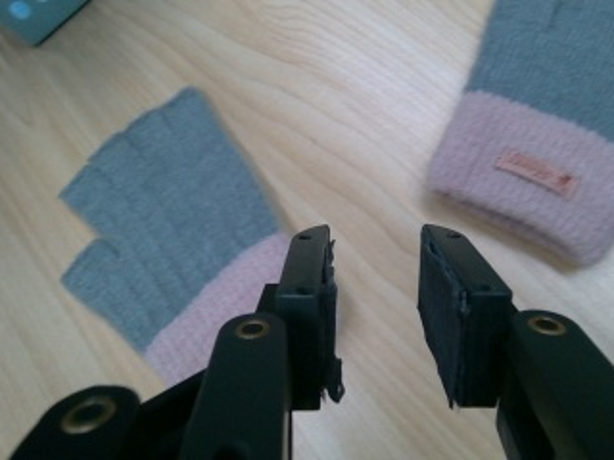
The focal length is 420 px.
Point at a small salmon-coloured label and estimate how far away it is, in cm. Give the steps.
Position in the image: (520, 163)
Edges: (501, 155), (575, 188)
Size in pixels = √((575 - 501)² + (188 - 155)²) = 81 px
True size ≈ 3.2 cm
Depth = focal length × true size / size in pixels = 420 × 3.2 / 81 = 16.6 cm
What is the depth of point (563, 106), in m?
0.183
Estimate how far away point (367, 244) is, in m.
0.195
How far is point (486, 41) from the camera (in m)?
0.201
